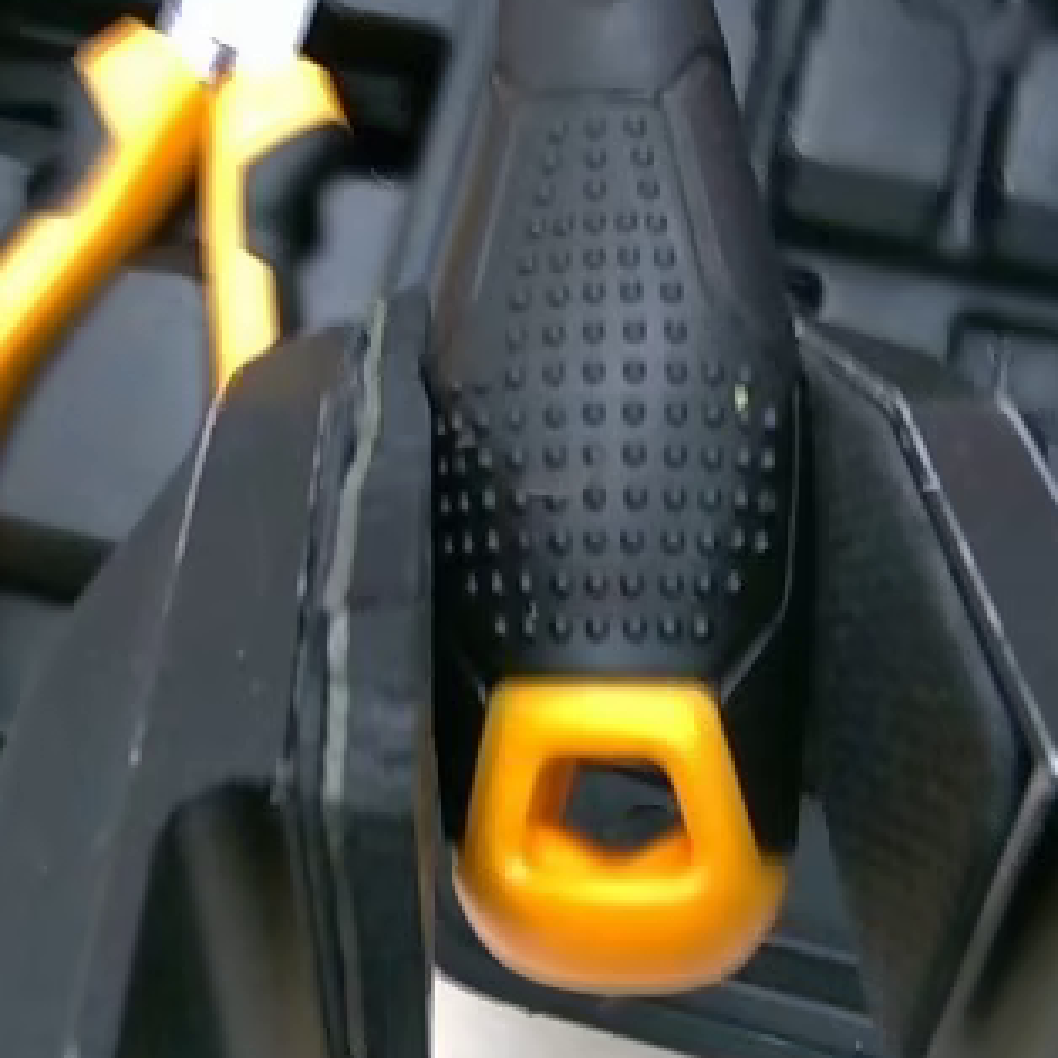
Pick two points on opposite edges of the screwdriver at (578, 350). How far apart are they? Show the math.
Physical size ≈ 2.2 cm
Edge pixels: (428, 354), (795, 345)
Size in the image = √((795 - 428)² + (354 - 345)²) = 367 px
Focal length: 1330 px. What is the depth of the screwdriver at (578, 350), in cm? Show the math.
Depth = focal length · physical size / size in the image = 1330 · 2.2 / 367 = 8.0 cm
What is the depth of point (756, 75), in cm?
18.0
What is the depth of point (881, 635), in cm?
6.8
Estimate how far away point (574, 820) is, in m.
0.07
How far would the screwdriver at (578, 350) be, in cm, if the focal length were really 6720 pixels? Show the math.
Depth = focal length · physical size / size in the image = 6720 · 2.2 / 367 = 40.3 cm
